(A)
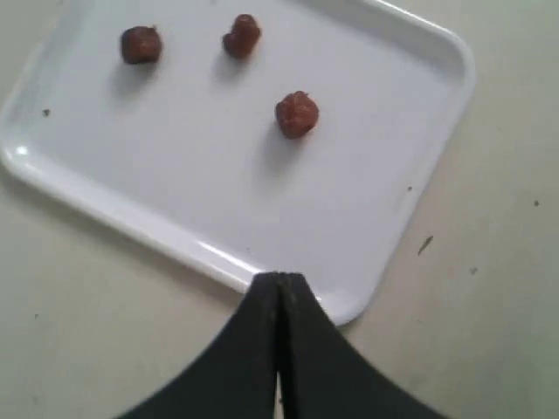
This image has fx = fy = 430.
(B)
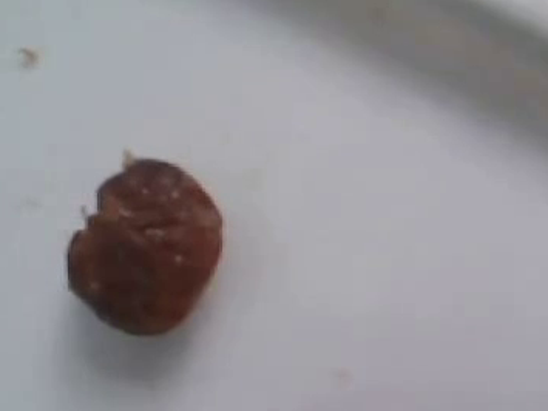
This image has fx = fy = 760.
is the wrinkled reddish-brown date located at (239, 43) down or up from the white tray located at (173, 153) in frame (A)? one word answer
up
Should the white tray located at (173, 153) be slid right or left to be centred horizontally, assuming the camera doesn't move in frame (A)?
right
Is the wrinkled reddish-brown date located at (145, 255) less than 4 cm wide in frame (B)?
yes
